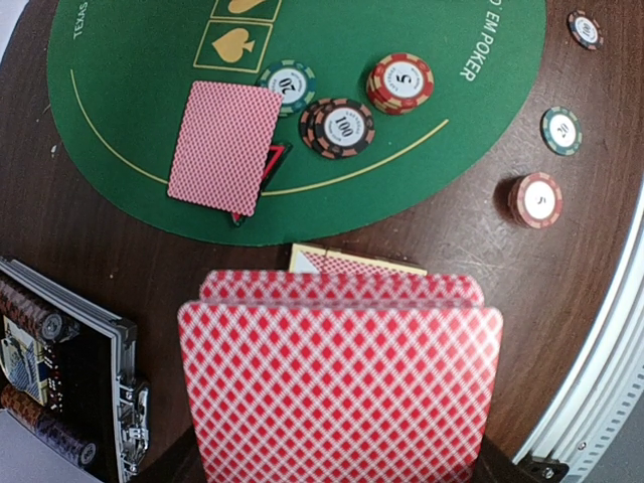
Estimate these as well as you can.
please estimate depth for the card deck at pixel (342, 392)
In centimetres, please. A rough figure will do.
6
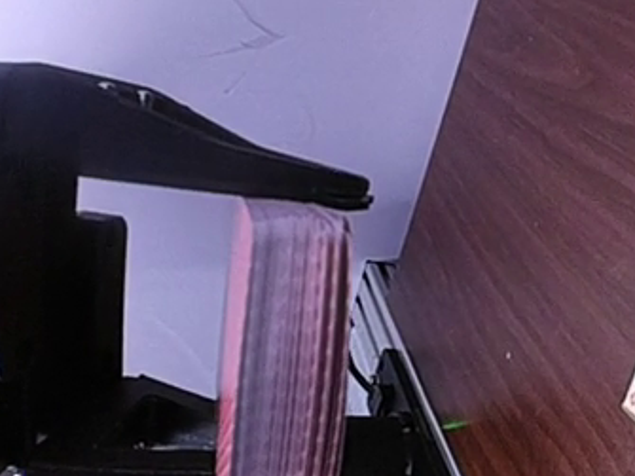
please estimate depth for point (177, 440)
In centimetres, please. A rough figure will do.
18
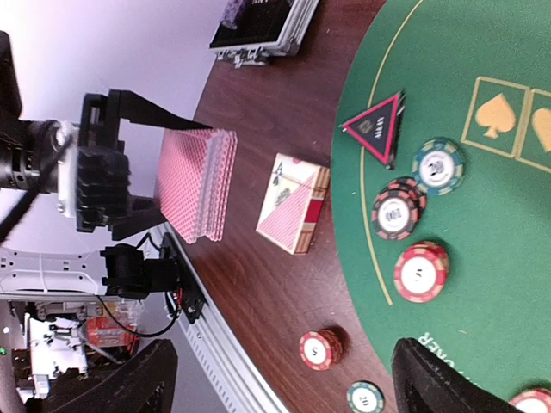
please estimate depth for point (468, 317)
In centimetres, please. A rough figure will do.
17
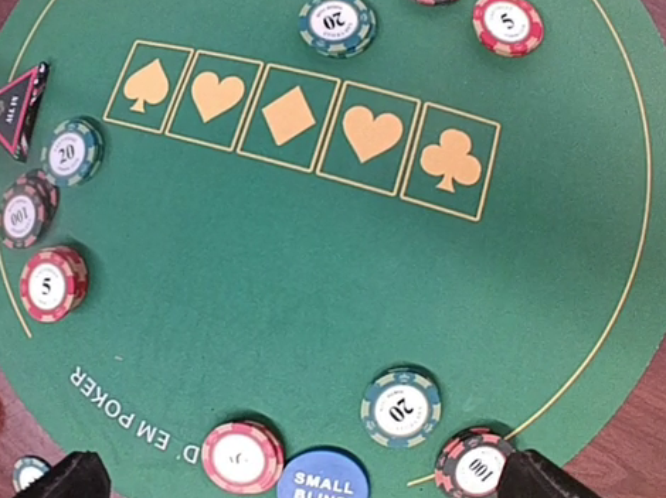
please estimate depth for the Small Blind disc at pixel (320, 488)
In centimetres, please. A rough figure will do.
23
